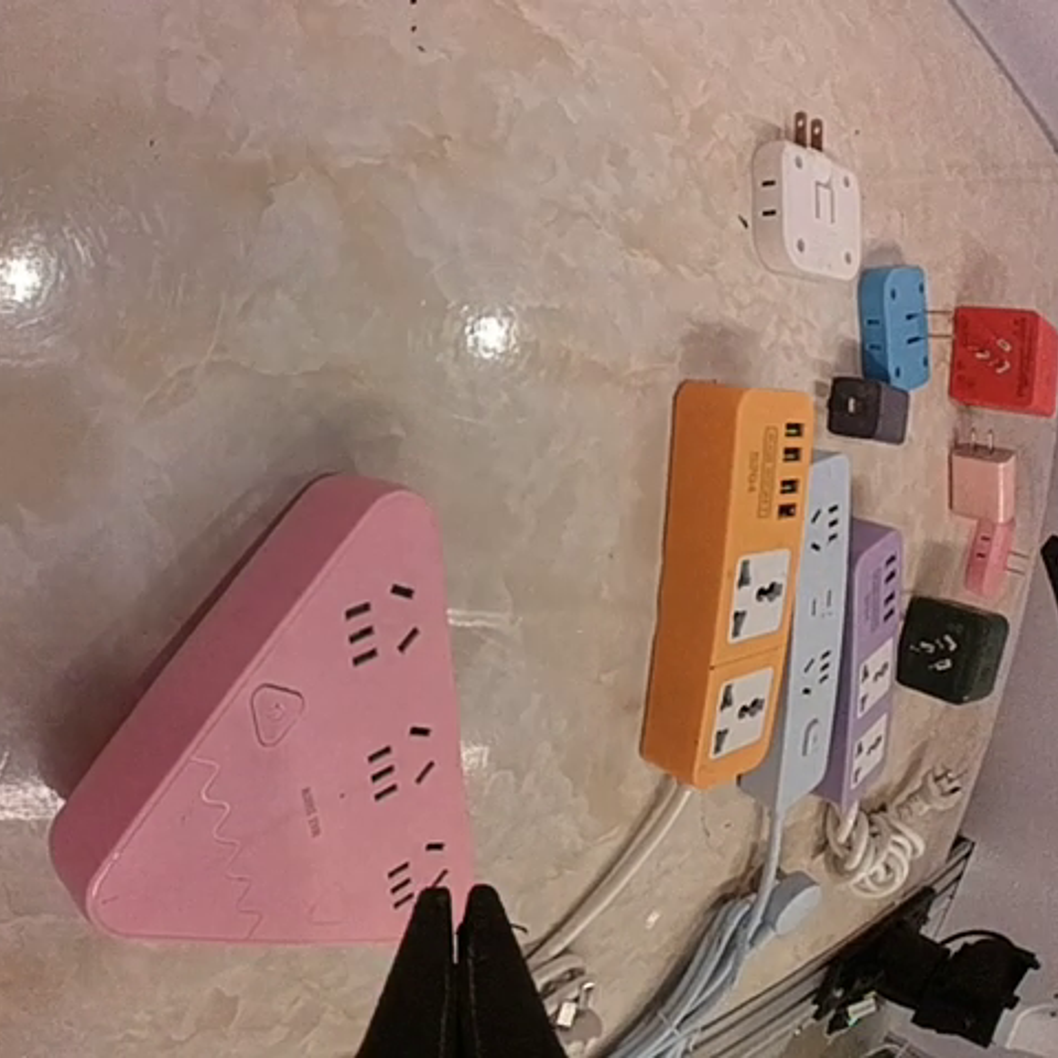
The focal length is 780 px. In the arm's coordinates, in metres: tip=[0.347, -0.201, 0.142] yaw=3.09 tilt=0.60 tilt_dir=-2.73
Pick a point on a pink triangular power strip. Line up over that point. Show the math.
Pink triangular power strip: pixel (274, 799)
Where the gripper would land: (242, 691)
Error right in the image ≈ 0.006 m
Error up in the image ≈ -0.031 m
Image right, in the arm's axes = (cos(yaw), sin(yaw)) = (cos(3.09), sin(3.09)) = (-0.999, 0.052)
Image up, in the arm's axes = (-sin(yaw), cos(yaw)) = (-0.052, -0.999)
Move = error right * image right + error up * image up = 0.006 * (-0.999, 0.052) + (-0.031) * (-0.052, -0.999) = (-0.004, 0.031) m
Target = tip + move = (0.347, -0.201) + (-0.004, 0.031) = (0.343, -0.170) m
Length of the move = sqrt((-0.004)^2 + 0.031^2) = 0.031 m
Lined up already (within 0.02 m)? 0.031 >= 0.02, so no
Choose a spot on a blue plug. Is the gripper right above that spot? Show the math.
Blue plug: pixel (891, 292)
Where the gripper would land: (242, 691)
Error right in the image ≈ 0.329 m
Error up in the image ≈ 0.114 m
Image right, in the arm's axes = (cos(yaw), sin(yaw)) = (cos(3.09), sin(3.09)) = (-0.999, 0.052)
Image up, in the arm's axes = (-sin(yaw), cos(yaw)) = (-0.052, -0.999)
Move = error right * image right + error up * image up = 0.329 * (-0.999, 0.052) + 0.114 * (-0.052, -0.999) = (-0.335, -0.097) m
Target = tip + move = (0.347, -0.201) + (-0.335, -0.097) = (0.012, -0.298) m
Length of the move = sqrt((-0.335)^2 + (-0.097)^2) = 0.349 m
Lined up (within 0.02 m)? 0.349 >= 0.02, so no
